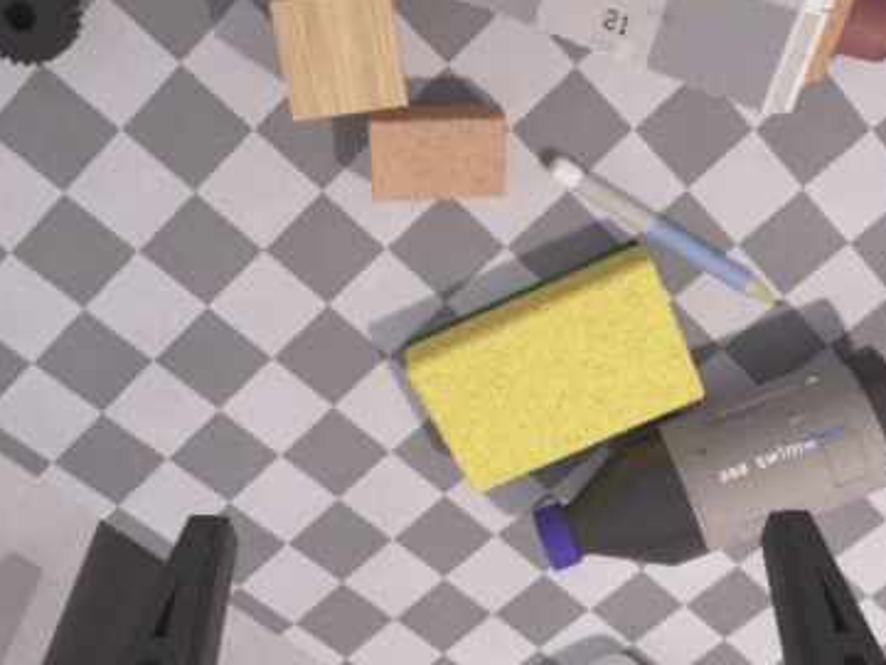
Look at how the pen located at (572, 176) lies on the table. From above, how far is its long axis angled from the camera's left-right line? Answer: about 32°
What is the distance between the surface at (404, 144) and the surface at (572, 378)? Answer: about 0.124 metres
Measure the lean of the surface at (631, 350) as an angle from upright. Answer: about 90°
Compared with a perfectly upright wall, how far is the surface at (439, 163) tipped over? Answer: about 90°
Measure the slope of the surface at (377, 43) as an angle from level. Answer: about 0°
